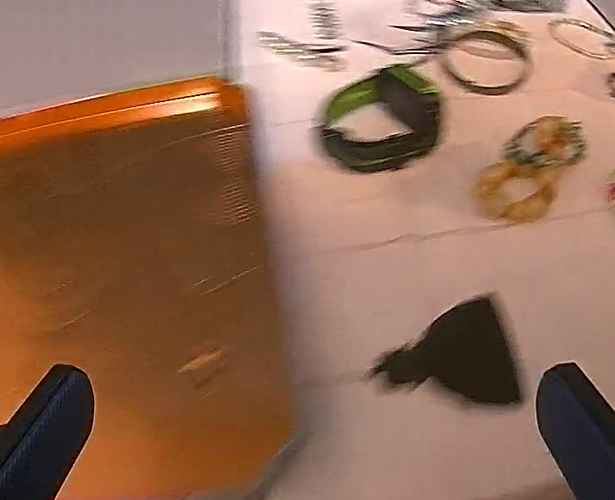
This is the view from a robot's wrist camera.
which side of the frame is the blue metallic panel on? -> Left side, but it's copper-orange, not blue.
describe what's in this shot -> A blurry wrist view of a pale surface with bangles, scrunchie-like rings, a green-and-black band and a dark flared item, beside a shiny copper-coloured panel, with two dark gripper tips at the bottom edges.
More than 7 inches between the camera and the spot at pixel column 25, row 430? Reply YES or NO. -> NO
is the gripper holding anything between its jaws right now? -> No, nothing is gripped.
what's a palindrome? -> It's a word or phrase that reads the same forwards and backwards, like "level".
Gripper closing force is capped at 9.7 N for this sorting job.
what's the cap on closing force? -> 9.7 N
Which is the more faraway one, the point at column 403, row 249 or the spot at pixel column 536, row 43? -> The spot at pixel column 536, row 43
